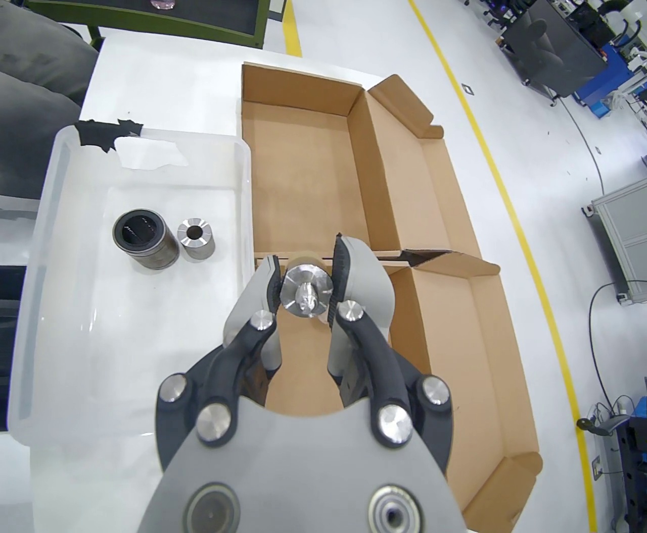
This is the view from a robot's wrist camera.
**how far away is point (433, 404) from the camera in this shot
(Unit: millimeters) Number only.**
66

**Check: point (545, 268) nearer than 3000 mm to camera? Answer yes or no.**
Yes.

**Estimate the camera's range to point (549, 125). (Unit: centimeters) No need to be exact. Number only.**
241

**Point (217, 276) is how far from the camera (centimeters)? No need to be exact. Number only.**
33

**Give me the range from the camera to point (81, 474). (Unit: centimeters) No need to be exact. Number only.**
23

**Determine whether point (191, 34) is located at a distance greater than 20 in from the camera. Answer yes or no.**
Yes.

